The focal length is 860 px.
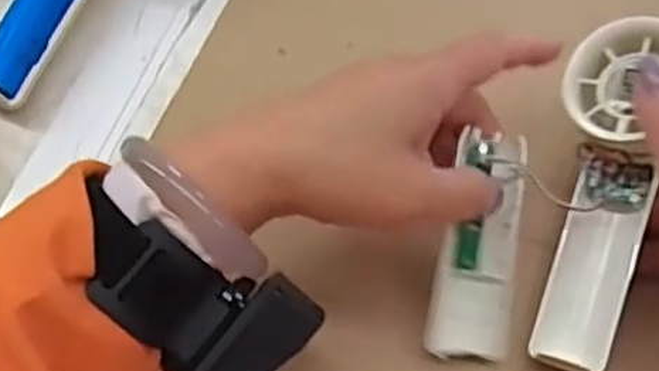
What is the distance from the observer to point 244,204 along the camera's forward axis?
304mm

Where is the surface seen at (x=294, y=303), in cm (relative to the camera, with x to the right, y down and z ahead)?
(-1.3, 4.5, 32.6)

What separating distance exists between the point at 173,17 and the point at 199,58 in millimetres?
29

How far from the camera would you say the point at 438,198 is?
32.5cm

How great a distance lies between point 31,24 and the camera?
424 mm

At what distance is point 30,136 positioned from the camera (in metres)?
0.425

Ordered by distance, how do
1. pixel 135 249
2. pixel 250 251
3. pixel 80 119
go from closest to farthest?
pixel 135 249, pixel 250 251, pixel 80 119

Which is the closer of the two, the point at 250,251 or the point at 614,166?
the point at 250,251

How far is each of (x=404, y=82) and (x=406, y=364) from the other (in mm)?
126

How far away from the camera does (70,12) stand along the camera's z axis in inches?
16.96

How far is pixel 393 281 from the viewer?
374 mm

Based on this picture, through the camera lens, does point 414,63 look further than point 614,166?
No

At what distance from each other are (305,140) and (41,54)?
0.607 feet

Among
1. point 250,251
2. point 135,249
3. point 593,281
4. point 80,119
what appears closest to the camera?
point 135,249

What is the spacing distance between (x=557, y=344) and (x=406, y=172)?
110 millimetres

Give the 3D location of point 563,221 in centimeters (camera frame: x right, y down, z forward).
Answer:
(10.4, 1.6, 38.0)

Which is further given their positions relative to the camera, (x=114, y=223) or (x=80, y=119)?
(x=80, y=119)

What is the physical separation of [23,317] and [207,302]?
0.223 feet

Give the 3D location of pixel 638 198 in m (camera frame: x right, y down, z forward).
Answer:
(0.135, 0.006, 0.371)

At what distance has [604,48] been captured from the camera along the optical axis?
14.81 inches

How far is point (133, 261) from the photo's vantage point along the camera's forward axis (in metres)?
0.292

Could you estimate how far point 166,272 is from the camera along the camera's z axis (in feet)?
0.978
